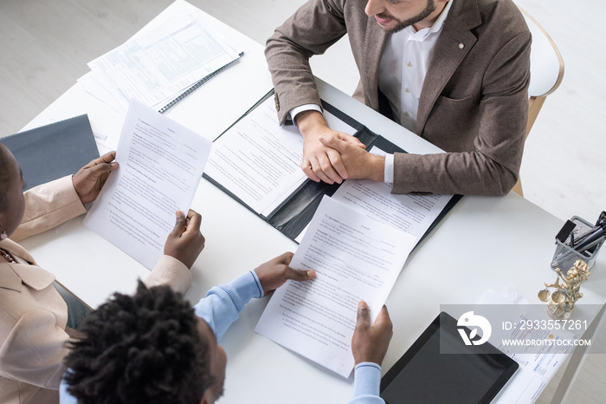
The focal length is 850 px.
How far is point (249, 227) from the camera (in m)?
1.835
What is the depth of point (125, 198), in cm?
182.1
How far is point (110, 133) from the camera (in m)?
1.972
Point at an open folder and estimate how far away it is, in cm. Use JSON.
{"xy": [296, 196], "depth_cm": 186.5}
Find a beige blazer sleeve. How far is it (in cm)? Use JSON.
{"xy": [48, 207], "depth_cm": 181.4}
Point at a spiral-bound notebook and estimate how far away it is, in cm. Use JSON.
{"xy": [197, 85], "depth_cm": 204.1}
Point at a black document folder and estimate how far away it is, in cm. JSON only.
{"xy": [314, 192], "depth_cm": 186.9}
